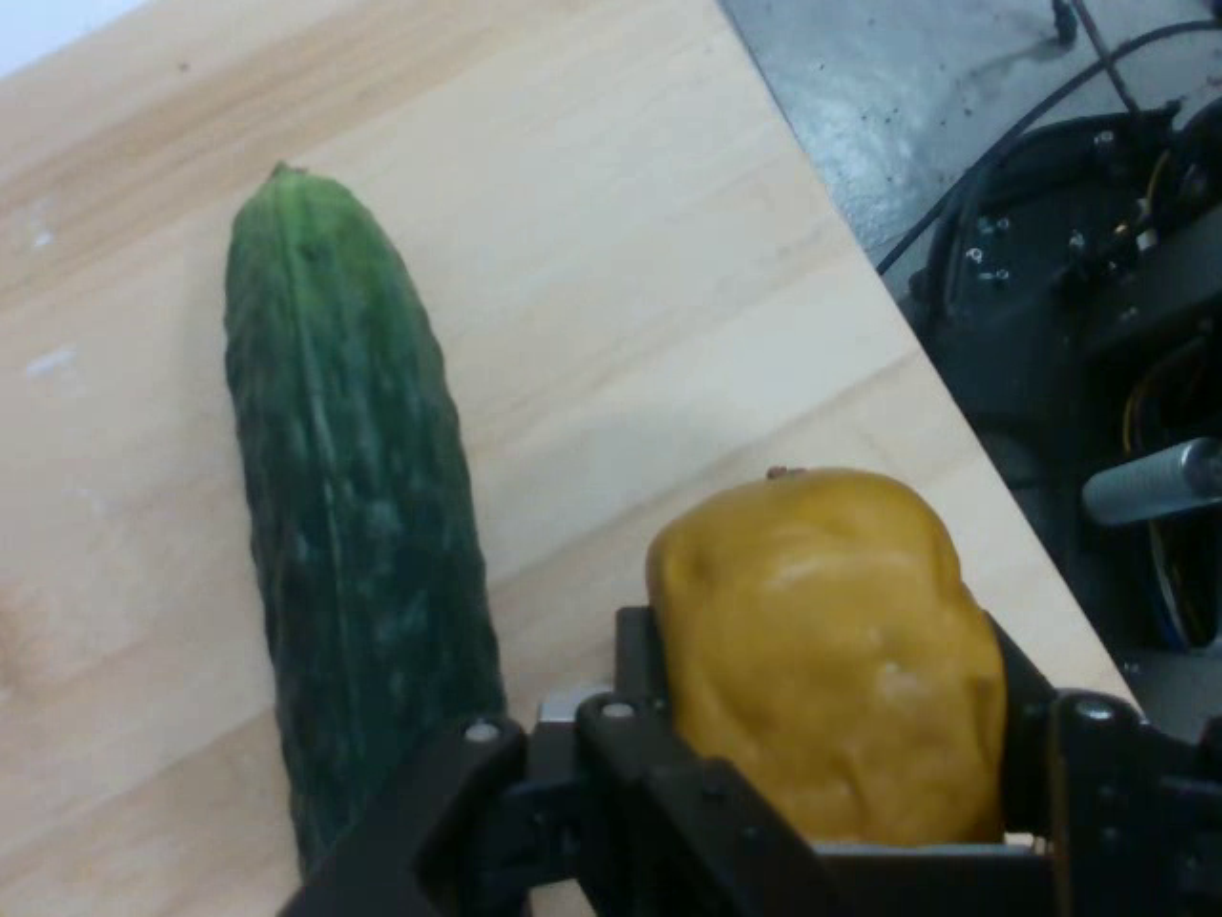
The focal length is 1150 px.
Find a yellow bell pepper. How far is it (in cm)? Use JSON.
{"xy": [831, 652], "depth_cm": 14.6}
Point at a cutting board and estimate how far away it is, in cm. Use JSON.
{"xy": [631, 251], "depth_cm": 24.1}
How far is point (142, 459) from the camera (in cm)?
23.2
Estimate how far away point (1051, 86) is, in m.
0.932
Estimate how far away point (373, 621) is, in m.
0.186
